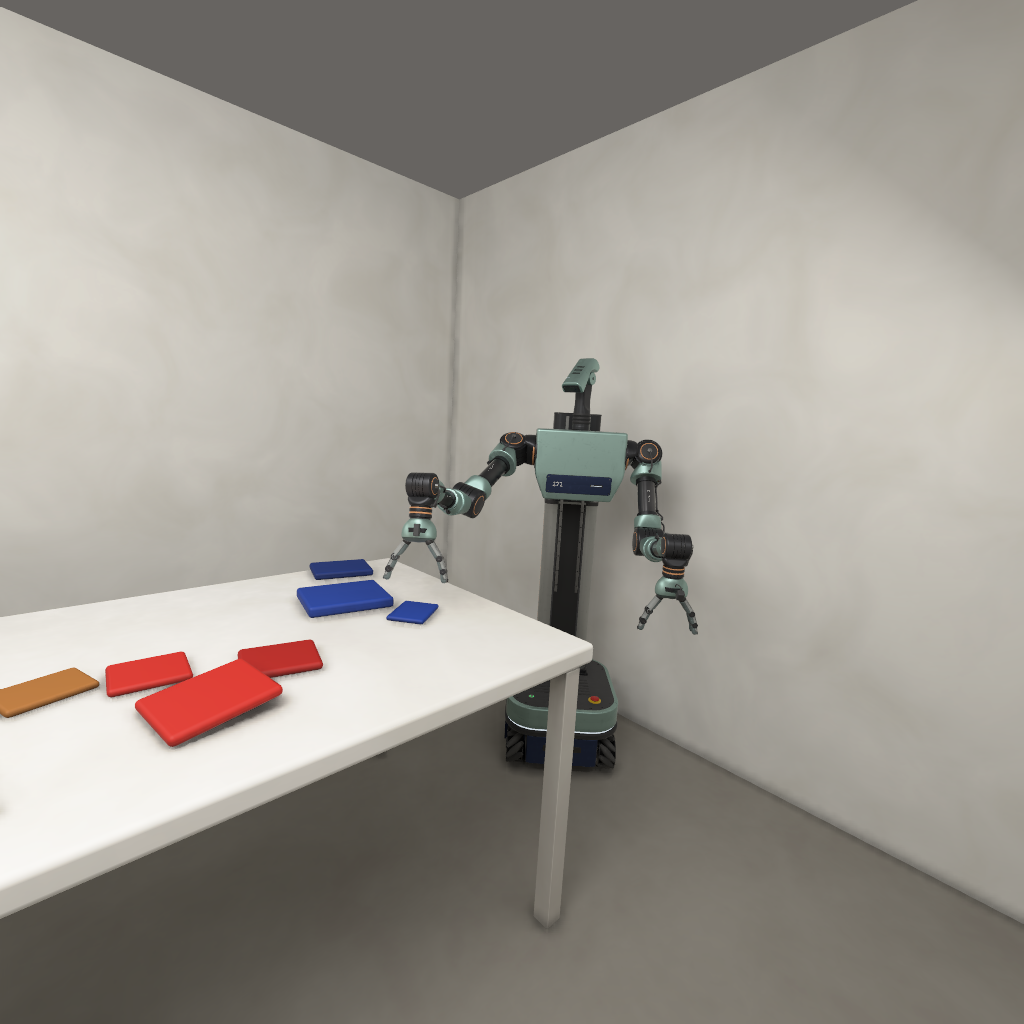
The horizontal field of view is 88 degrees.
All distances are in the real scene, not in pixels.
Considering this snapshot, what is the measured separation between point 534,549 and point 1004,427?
1.787 m

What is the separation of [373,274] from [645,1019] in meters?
2.882

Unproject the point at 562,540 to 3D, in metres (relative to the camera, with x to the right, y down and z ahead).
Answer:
(0.200, 0.113, 2.069)

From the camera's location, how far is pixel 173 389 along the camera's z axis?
210.3cm

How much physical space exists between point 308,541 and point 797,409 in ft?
7.165

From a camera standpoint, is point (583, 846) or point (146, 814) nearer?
point (146, 814)

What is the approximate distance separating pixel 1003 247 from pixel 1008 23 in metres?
0.542

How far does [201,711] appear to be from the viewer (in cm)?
83.9

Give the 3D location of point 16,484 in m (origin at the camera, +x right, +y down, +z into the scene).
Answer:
(-1.734, -0.096, 1.830)

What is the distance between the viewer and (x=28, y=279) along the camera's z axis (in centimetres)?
177.1

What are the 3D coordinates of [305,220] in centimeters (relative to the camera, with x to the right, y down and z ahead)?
(-92.5, -130.6, 234.4)

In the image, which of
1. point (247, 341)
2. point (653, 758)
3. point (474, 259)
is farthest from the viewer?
point (474, 259)

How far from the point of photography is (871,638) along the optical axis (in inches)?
63.62

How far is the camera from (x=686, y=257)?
1.955 metres

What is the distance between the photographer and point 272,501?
2.438m

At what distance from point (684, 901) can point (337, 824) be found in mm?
1034

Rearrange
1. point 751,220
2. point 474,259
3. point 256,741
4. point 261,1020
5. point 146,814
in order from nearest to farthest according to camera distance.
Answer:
point 146,814, point 256,741, point 261,1020, point 751,220, point 474,259

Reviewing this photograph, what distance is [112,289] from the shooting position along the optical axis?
1.925m

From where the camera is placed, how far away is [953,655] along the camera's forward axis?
147.5cm

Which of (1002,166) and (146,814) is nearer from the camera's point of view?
(146,814)

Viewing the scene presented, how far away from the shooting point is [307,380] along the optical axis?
2.460 m

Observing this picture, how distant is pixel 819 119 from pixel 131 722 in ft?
7.648

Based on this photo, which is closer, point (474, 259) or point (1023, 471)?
point (1023, 471)
